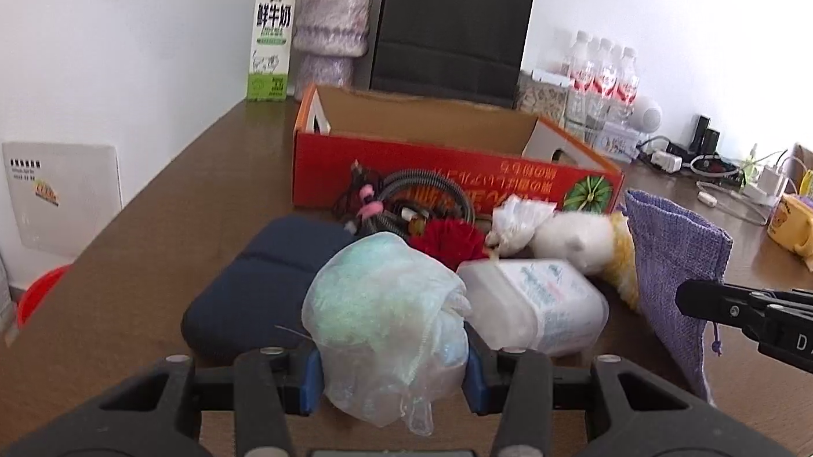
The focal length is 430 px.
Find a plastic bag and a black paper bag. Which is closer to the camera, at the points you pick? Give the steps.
Plastic bag: at (384, 312), depth ≈ 12.0 cm
Black paper bag: at (454, 13), depth ≈ 66.7 cm
Depths: 12.0 < 66.7
Closer: plastic bag
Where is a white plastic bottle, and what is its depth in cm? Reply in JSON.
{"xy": [580, 65], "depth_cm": 77.3}
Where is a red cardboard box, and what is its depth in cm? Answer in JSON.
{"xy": [416, 123], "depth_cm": 57.8}
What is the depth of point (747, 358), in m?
0.262
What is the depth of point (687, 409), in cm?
6.6
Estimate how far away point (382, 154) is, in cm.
35.6
